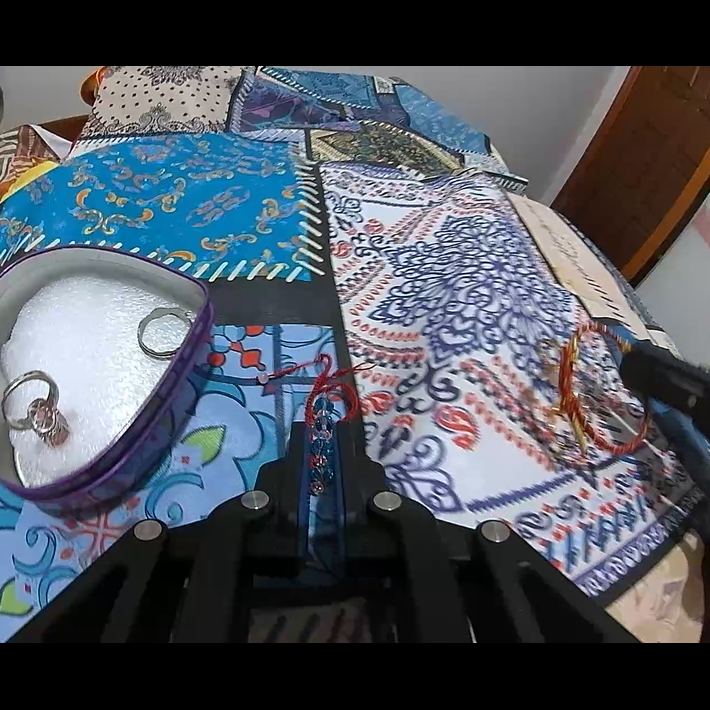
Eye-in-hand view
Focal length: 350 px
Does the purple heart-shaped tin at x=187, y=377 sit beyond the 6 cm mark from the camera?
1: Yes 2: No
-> 1: Yes
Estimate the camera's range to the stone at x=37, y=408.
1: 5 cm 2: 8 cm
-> 2: 8 cm
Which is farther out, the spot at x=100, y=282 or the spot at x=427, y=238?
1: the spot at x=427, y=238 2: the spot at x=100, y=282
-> 1: the spot at x=427, y=238
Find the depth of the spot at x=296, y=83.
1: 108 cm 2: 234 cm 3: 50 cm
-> 3: 50 cm
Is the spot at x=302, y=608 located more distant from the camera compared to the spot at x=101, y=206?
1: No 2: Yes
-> 1: No
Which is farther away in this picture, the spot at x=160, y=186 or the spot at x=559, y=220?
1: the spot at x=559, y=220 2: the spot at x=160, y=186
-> 1: the spot at x=559, y=220
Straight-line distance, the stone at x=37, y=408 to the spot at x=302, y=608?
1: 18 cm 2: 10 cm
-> 2: 10 cm
